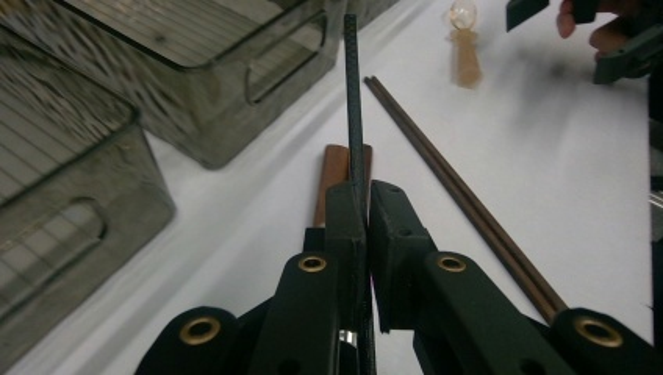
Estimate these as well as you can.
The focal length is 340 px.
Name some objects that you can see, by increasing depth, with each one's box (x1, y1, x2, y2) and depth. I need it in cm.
1. gray transparent plastic bin: [0, 27, 174, 373], 12.7 cm
2. gray transparent plastic bin: [0, 0, 346, 169], 15.8 cm
3. brown wooden handle: [313, 144, 372, 227], 21.5 cm
4. translucent beige spoon: [449, 0, 482, 88], 29.4 cm

